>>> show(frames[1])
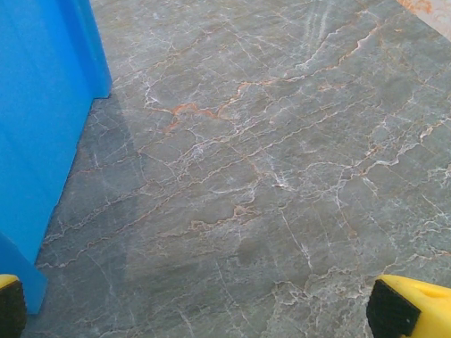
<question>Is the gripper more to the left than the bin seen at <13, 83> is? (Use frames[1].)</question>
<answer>No.</answer>
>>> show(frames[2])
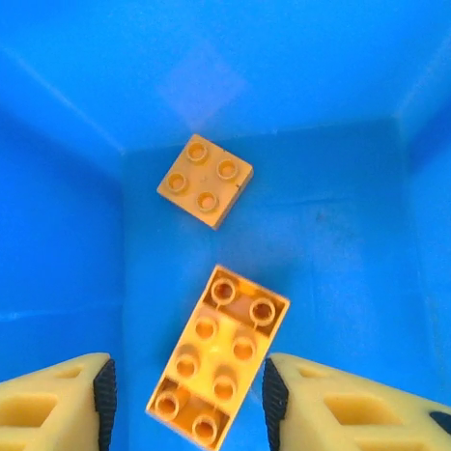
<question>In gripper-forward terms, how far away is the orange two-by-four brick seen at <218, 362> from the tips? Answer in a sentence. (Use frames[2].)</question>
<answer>Ignoring sideways offset, the orange two-by-four brick seen at <218, 362> is ahead of the fingertips along the tool axis by 1.5 inches.</answer>
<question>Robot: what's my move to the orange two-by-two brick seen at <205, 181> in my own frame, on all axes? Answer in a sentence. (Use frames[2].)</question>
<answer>Relative to the jaws and in their own frame, the orange two-by-two brick seen at <205, 181> is 0.3 inches to the right, 0.7 inches up and 3.5 inches forward.</answer>
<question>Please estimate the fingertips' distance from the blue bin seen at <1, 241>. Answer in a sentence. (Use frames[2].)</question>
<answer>Measured from the fingertips, the blue bin seen at <1, 241> is 2.4 inches away.</answer>
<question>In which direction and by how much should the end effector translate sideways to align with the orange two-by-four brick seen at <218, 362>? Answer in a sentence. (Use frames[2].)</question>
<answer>The off-center distance of the orange two-by-four brick seen at <218, 362> from the gripper centerline is 0.4 inches to the right.</answer>
